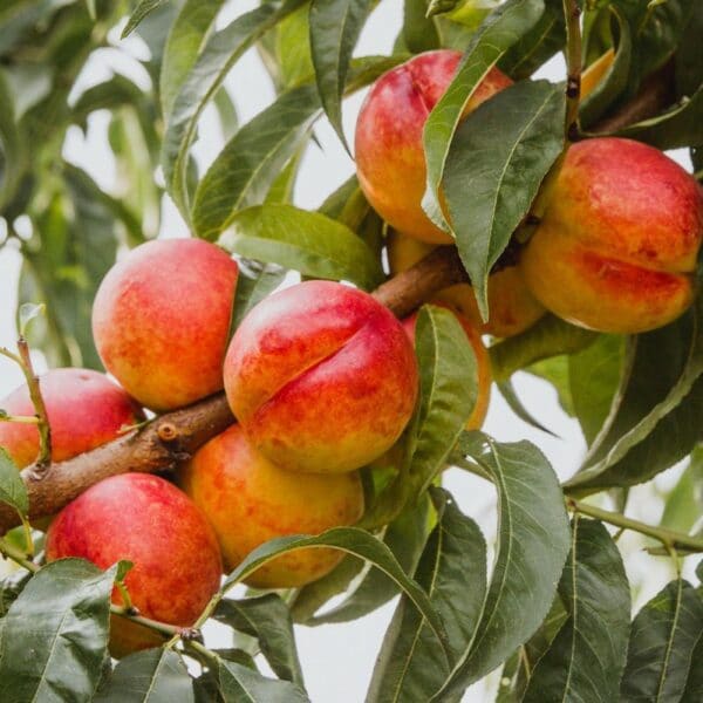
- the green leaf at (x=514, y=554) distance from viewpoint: 25.8 inches
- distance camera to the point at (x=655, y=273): 28.7 inches
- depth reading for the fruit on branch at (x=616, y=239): 28.6 inches
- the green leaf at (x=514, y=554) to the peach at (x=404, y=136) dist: 6.5 inches
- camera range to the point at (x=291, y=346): 27.6 inches
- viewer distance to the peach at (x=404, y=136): 28.8 inches
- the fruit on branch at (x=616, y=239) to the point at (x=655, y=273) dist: 0.7 inches
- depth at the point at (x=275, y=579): 29.4 inches
